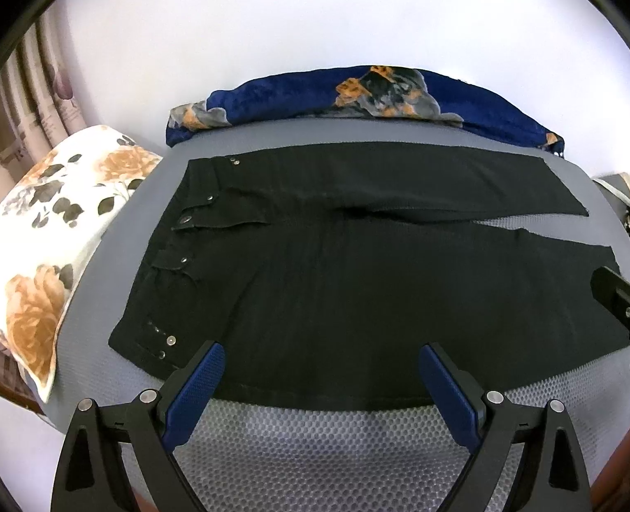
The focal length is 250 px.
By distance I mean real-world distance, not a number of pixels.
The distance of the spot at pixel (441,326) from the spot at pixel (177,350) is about 22.3 centimetres.
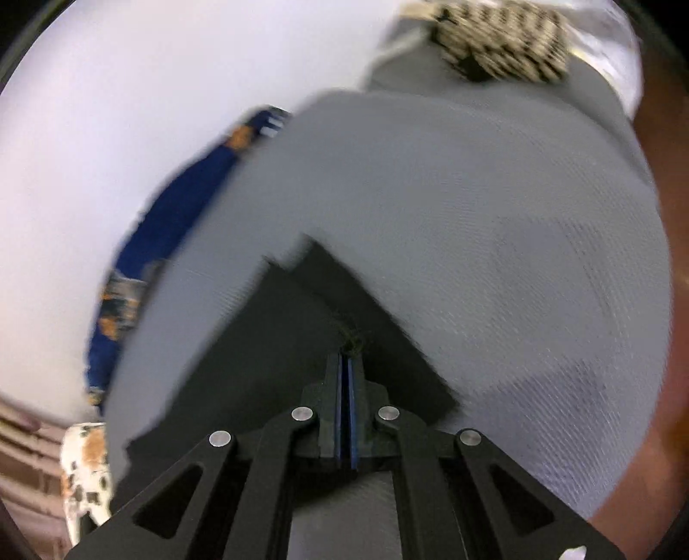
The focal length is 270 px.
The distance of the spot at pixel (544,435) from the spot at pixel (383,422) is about 9.3 centimetres.
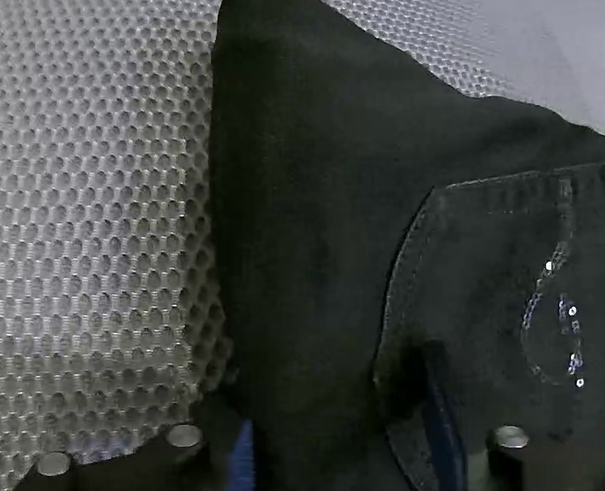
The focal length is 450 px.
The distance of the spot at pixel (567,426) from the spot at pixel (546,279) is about 5.9 centimetres.
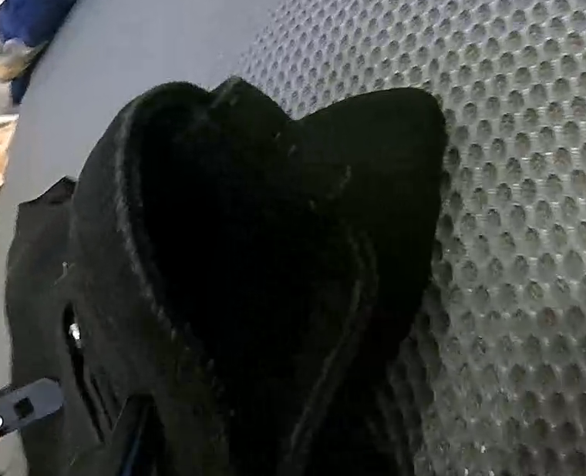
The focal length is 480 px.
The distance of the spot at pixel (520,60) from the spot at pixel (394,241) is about 5.3 centimetres.
